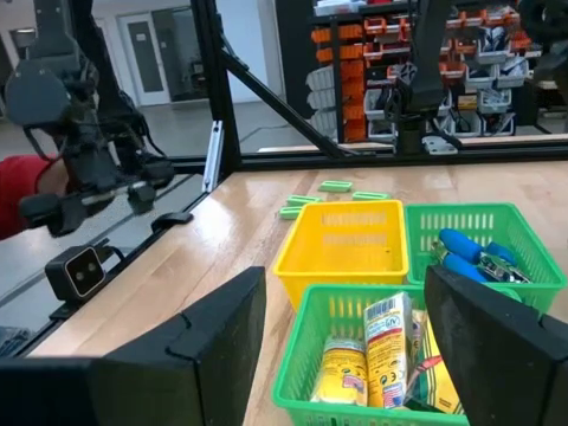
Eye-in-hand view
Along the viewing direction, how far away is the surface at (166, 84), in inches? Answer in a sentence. The camera sees the surface at (166, 84) at a depth of 175.3 in.
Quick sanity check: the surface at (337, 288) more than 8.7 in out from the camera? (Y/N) Y
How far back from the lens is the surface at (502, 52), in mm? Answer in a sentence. The depth of the surface at (502, 52) is 2000 mm.
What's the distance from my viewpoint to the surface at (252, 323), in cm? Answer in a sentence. In camera coordinates, the surface at (252, 323) has a depth of 8.8 cm.
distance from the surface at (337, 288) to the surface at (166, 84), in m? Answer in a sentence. The surface at (337, 288) and the surface at (166, 84) sit about 4.634 m from each other.
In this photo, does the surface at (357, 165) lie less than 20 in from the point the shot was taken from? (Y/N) N
